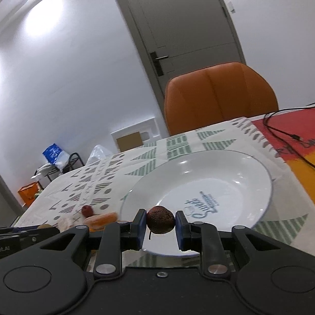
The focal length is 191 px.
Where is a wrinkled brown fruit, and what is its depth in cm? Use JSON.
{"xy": [159, 219], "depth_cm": 12.3}
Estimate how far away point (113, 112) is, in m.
1.71
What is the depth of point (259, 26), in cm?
87.9
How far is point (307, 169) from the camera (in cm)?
24.2
